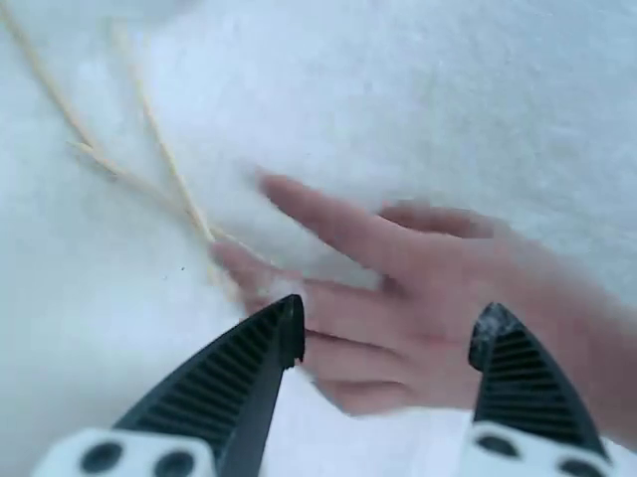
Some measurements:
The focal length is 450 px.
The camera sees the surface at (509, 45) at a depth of 0.30 m.
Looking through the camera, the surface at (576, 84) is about 0.30 m away.
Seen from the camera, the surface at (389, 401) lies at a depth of 0.19 m.
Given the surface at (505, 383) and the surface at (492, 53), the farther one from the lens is the surface at (492, 53).
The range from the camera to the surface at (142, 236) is 0.25 m.
